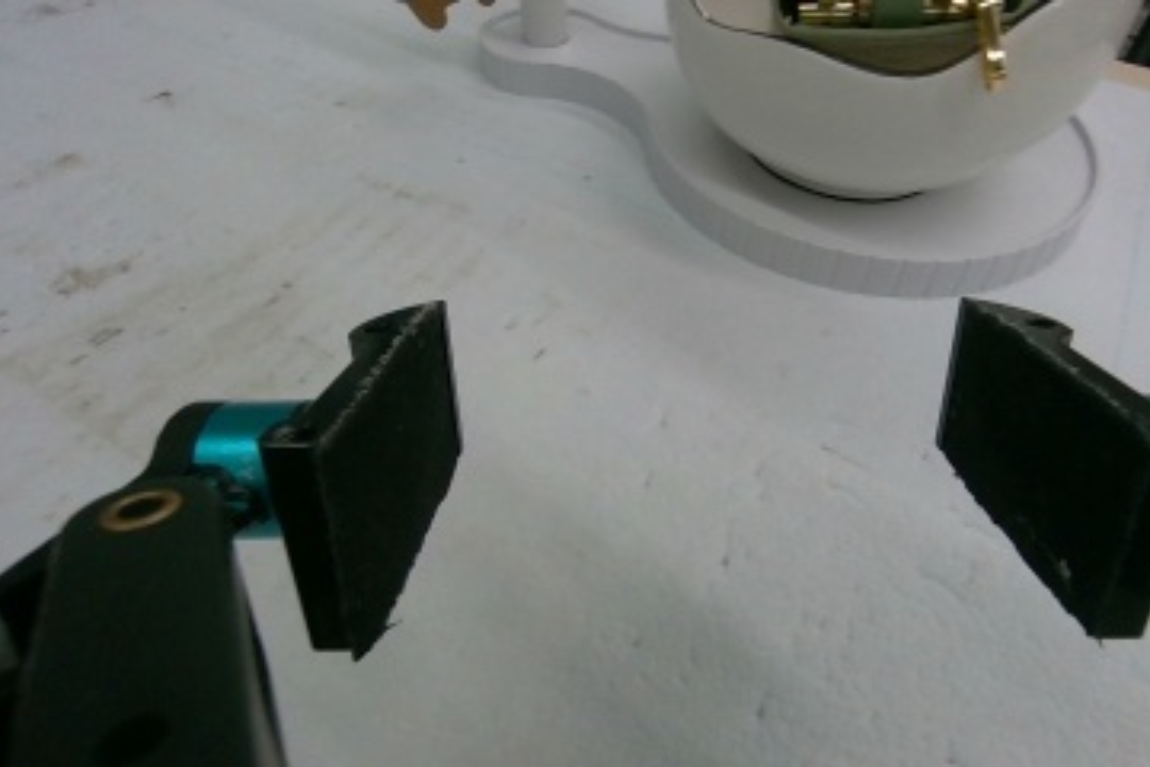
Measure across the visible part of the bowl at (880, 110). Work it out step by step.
Physical size ≈ 10.8 cm
Edges: (697, 99), (1084, 99)
Size in pixels = 1084 - 697 = 387 px
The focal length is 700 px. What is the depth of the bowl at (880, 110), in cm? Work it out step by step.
Depth = focal length * physical size / size in pixels = 700 * 10.8 / 387 = 19.5 cm
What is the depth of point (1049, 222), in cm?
22.9
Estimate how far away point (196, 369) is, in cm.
19.2
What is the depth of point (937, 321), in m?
0.215
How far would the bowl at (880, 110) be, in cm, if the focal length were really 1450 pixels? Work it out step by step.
Depth = focal length * physical size / size in pixels = 1450 * 10.8 / 387 = 40.5 cm
